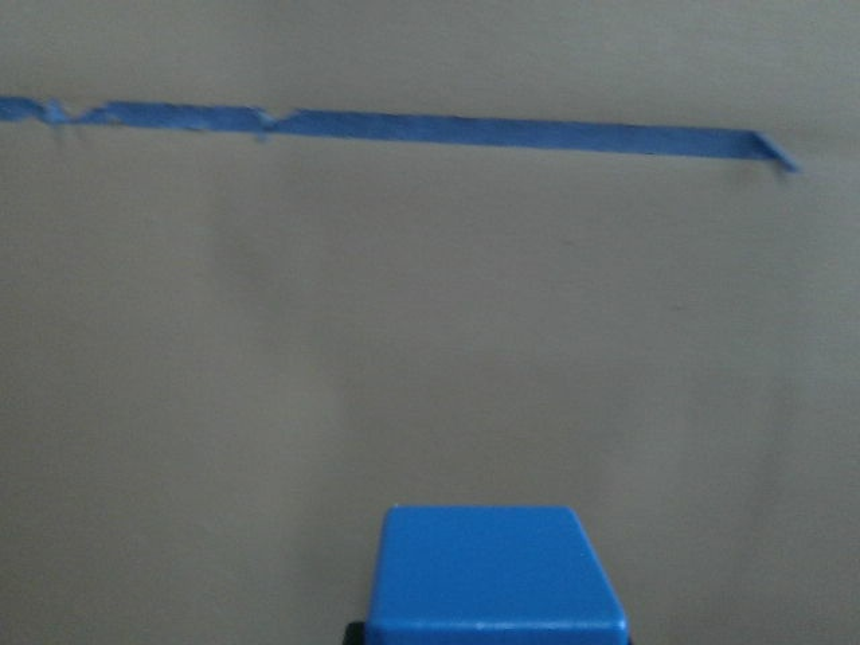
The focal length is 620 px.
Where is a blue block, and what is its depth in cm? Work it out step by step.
Location: (466, 574)
Endpoints: (376, 575), (605, 575)
Span in the image = 605 - 376 = 229 px
Physical span ≈ 4.6 cm
Distance = focal length * physical span / span in the image = 620 * 4.6 / 229 = 12.5 cm
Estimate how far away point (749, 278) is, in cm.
21.9
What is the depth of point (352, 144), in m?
0.236
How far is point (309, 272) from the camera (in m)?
0.242
